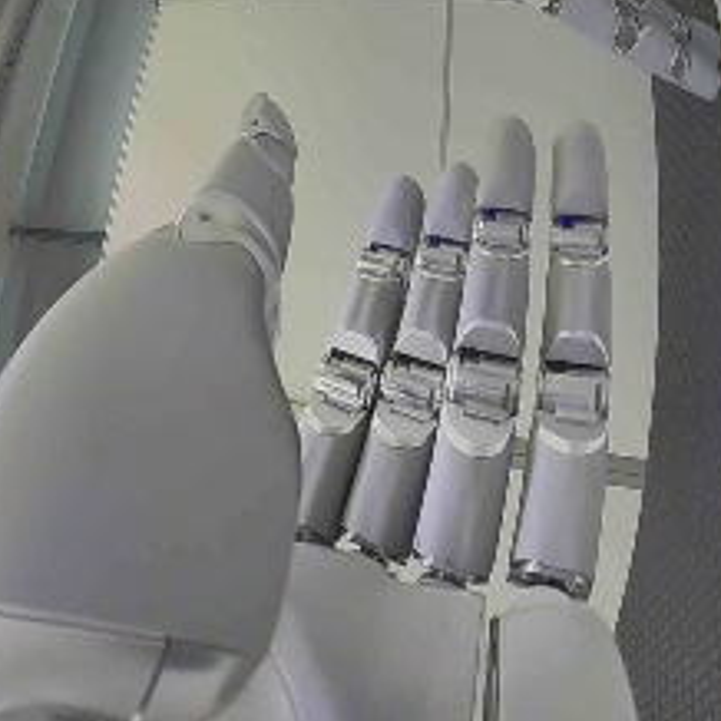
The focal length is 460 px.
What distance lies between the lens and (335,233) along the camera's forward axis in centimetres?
89.8

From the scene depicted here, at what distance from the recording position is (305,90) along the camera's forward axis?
0.904 metres

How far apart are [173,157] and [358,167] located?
457mm

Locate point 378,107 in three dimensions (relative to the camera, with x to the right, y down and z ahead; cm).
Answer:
(5.0, -41.4, 87.8)

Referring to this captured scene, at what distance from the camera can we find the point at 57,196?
4.383ft

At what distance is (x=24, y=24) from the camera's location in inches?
43.08

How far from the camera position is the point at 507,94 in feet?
2.727

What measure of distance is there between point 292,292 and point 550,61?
0.661 m

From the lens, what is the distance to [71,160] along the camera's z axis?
1.323m

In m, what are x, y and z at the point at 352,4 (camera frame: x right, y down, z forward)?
(0.009, -0.626, 0.879)

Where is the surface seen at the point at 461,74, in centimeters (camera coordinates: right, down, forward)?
(22.5, -45.5, 84.7)

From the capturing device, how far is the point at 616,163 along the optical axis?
79.7 centimetres

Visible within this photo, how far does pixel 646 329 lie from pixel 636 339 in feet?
0.085

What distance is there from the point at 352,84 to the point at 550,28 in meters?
0.438

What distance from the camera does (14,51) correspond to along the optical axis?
109.4 cm

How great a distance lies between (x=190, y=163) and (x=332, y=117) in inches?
13.81

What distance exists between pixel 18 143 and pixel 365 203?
132.9 cm

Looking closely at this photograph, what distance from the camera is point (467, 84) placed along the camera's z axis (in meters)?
0.846
